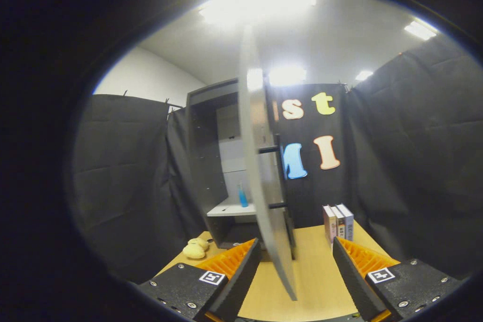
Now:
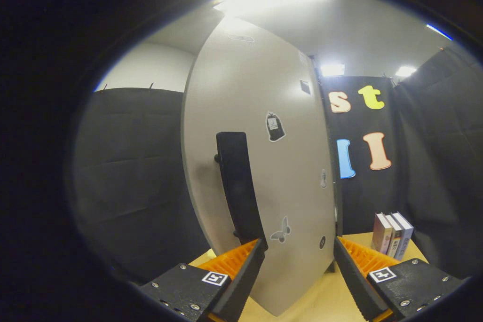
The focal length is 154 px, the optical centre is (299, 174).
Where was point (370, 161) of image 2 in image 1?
[320, 161]
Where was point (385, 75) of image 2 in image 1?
[340, 81]
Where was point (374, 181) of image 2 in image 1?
[324, 179]
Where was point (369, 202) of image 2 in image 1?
[320, 198]
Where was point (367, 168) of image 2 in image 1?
[317, 168]
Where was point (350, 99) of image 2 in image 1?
[303, 106]
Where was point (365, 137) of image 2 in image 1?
[315, 141]
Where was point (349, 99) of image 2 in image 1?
[303, 106]
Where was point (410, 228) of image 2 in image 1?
[350, 215]
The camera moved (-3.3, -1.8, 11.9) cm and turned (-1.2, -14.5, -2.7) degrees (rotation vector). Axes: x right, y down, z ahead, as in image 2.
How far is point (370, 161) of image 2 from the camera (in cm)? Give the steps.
Same point in image 1: (320, 161)
Lens distortion: too large to triangulate
Estimated depth ≈ 96.8 cm
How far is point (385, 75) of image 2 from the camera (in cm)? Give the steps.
Same point in image 1: (340, 81)
Lens distortion: too large to triangulate
Estimated depth ≈ 98.5 cm
